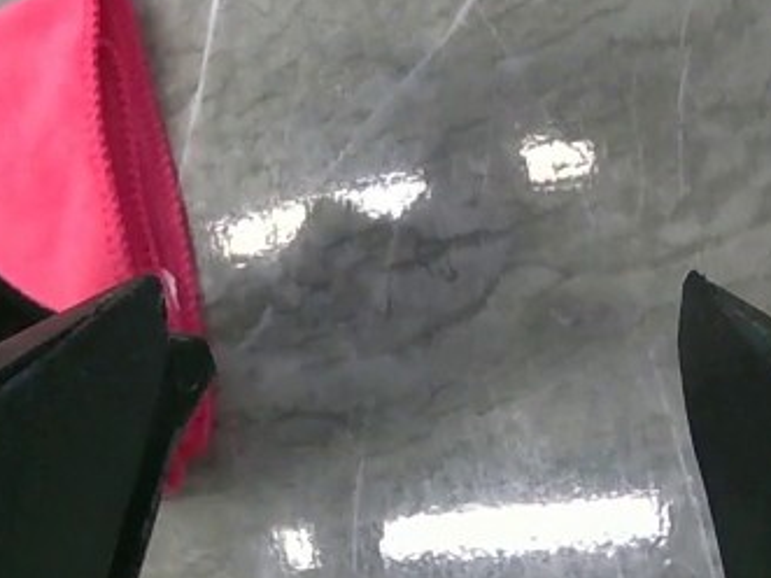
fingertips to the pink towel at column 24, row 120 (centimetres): 18.7
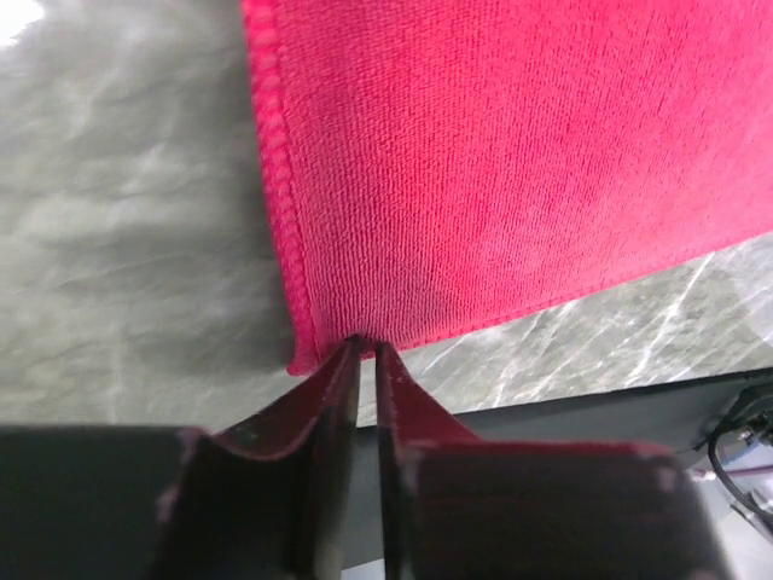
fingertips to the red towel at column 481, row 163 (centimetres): 6.6
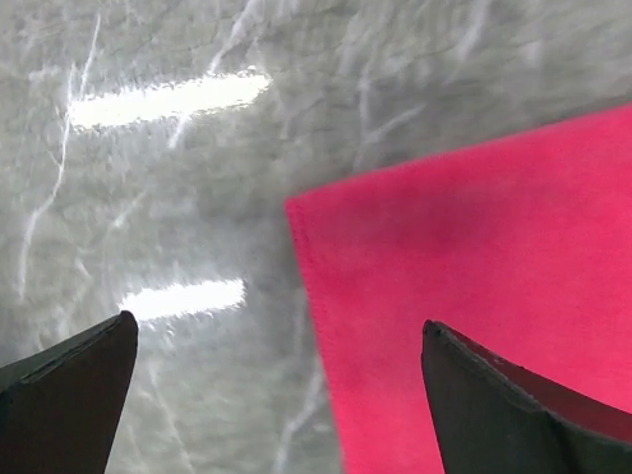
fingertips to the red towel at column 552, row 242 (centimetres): 14.5
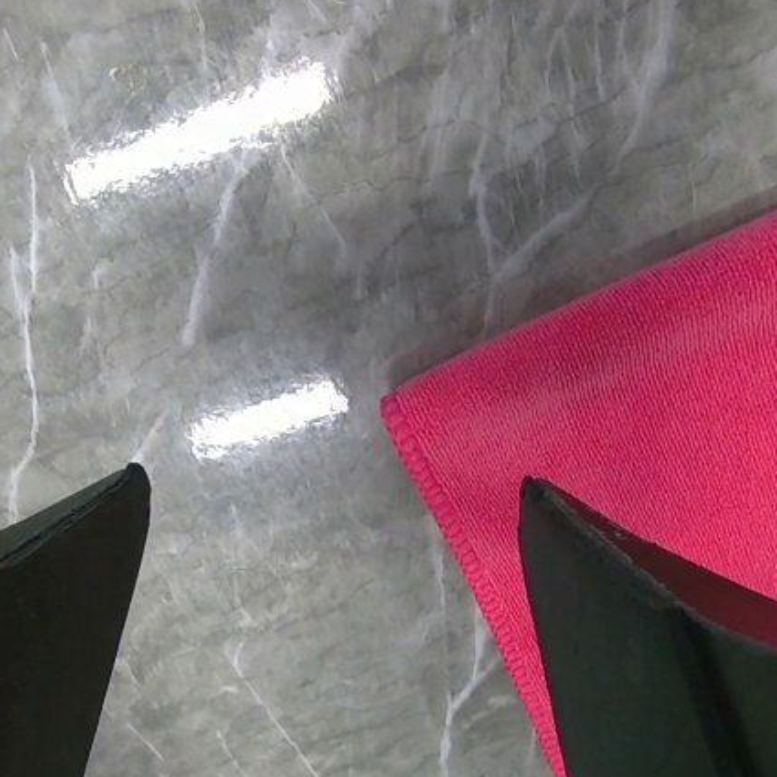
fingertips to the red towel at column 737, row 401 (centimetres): 11.5
